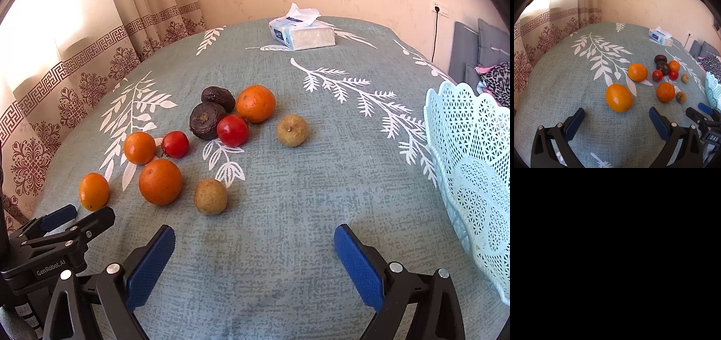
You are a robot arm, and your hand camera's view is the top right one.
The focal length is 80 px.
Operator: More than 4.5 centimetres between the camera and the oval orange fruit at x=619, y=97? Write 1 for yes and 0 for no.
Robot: 1
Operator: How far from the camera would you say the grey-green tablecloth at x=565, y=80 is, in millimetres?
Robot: 147 millimetres.
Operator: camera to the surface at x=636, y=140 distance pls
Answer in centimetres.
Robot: About 9.5 centimetres from the camera.
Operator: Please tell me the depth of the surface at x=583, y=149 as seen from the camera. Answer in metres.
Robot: The camera is 0.078 metres from the surface at x=583, y=149.
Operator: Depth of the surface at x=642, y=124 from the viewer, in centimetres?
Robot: Its depth is about 11.0 centimetres.
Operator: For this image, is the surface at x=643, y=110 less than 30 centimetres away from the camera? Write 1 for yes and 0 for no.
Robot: 1
